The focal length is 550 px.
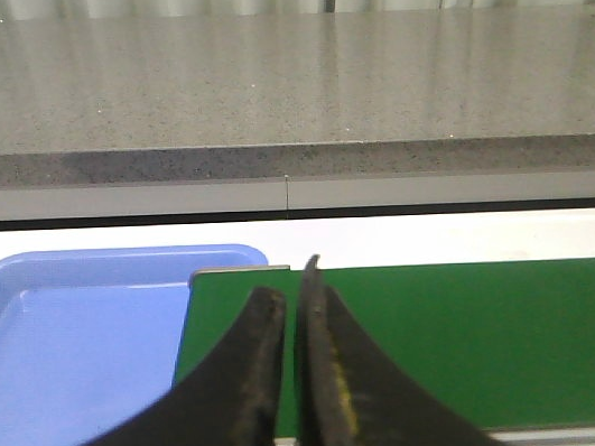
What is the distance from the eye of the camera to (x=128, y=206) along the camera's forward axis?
623 mm

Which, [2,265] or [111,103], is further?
[111,103]

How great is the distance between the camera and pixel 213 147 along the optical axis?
58.0 centimetres

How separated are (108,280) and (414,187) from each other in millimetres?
339

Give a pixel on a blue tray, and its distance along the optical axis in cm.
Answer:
(71, 343), 46.9 cm

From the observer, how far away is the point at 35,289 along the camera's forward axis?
1.731ft

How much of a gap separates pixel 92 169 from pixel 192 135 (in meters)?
0.11

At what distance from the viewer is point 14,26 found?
1.06 meters

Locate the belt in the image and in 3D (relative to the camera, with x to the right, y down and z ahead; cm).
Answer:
[462,337], at (11.0, 7.6, 37.3)

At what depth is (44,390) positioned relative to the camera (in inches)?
16.89

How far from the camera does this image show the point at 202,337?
381mm

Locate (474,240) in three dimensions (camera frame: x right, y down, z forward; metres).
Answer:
(0.188, 0.018, 0.589)

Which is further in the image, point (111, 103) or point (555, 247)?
point (111, 103)

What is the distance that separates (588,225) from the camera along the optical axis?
0.60 meters

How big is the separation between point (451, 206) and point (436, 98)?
0.491 ft

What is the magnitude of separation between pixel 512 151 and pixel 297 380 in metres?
0.55

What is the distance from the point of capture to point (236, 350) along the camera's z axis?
0.09m

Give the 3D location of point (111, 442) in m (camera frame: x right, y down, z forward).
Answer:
(-0.021, 0.025, 0.065)

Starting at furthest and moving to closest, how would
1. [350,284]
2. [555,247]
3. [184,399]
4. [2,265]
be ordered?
[555,247]
[2,265]
[350,284]
[184,399]
